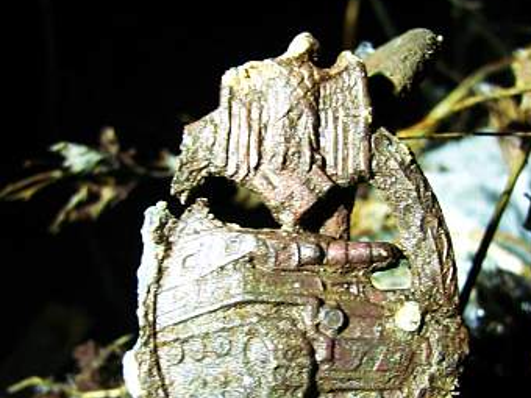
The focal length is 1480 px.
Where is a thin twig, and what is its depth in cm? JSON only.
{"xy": [491, 231], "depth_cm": 21.1}
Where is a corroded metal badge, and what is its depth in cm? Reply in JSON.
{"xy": [294, 311], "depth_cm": 17.0}
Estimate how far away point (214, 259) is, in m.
0.170
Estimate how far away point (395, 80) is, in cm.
18.7
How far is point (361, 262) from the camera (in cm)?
17.3
